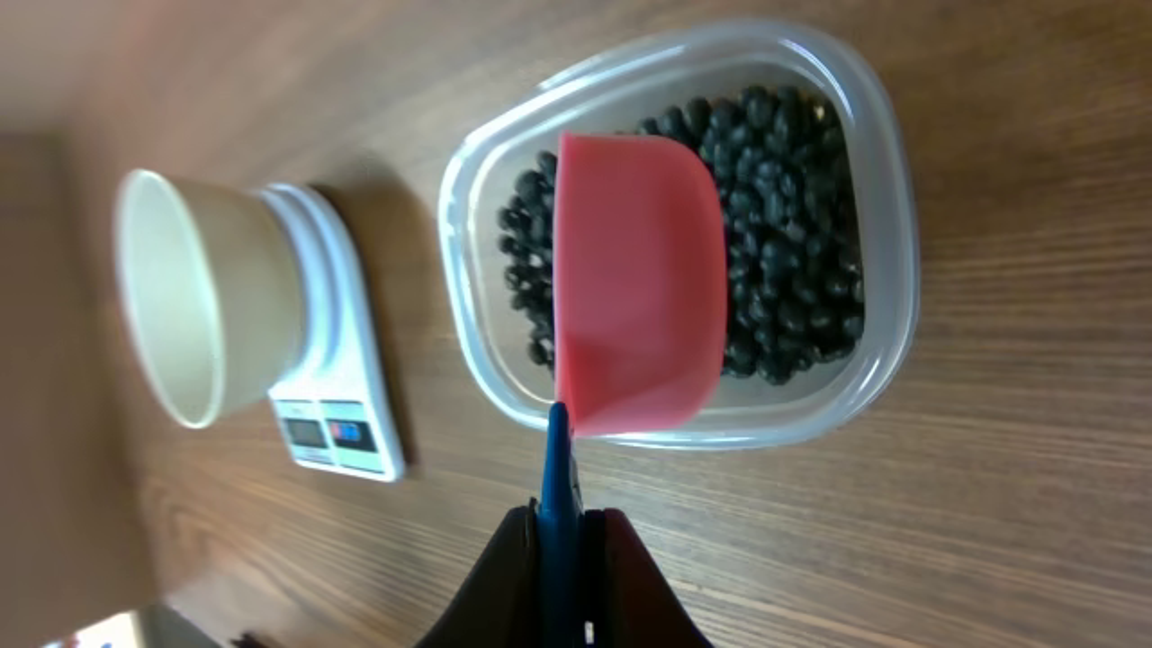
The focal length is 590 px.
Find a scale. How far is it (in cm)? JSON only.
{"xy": [330, 396], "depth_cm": 42.4}
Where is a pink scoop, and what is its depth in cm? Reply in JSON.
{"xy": [618, 398], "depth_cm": 13.1}
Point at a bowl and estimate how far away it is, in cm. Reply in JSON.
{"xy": [717, 56], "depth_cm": 15.7}
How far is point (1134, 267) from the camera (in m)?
0.16
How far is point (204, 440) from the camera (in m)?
0.69
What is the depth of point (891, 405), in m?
0.21
